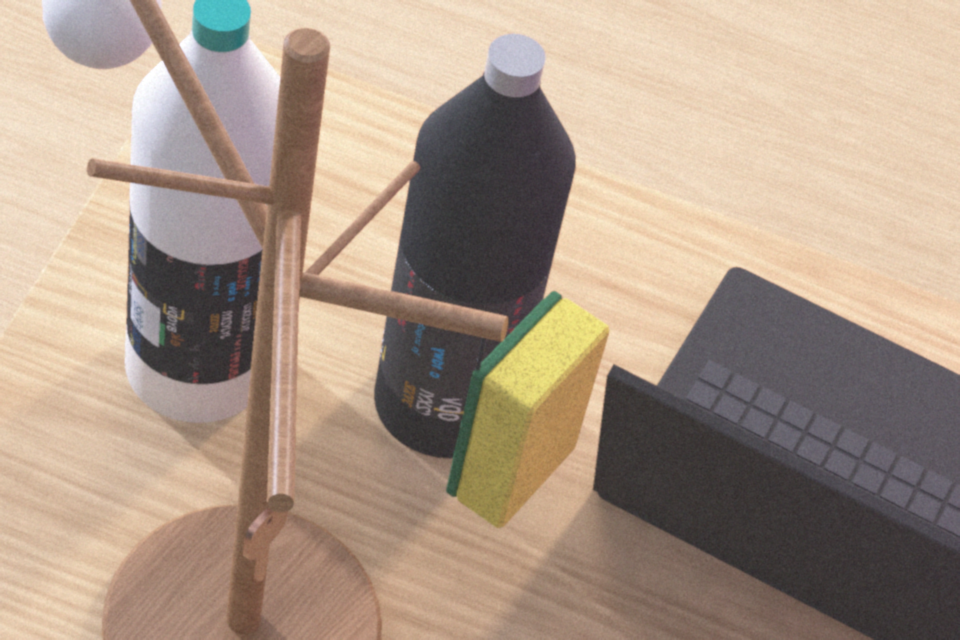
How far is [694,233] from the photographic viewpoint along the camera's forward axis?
162.0 cm

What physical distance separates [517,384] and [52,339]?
45.6cm

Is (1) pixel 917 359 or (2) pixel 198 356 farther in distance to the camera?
(1) pixel 917 359

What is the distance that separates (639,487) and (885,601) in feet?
0.51

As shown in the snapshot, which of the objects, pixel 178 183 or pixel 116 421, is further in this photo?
pixel 116 421

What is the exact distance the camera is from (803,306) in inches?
62.16

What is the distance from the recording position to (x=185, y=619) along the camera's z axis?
1380 millimetres

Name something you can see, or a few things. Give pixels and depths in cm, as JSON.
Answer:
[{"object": "key", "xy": [262, 538], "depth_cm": 97.2}]

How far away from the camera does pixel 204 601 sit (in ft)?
4.55

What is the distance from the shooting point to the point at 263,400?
119.8cm

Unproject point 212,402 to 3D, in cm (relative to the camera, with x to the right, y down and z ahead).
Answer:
(-16.0, 4.9, 146.3)

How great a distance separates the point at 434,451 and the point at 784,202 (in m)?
1.32

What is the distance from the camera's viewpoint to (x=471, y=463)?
119.0 centimetres

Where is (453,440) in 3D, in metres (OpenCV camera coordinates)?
(-0.016, 0.072, 1.470)

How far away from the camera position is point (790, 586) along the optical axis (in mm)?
1443

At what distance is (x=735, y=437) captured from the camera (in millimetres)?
1290

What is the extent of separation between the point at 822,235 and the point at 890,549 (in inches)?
56.17

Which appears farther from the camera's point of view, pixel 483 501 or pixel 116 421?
pixel 116 421
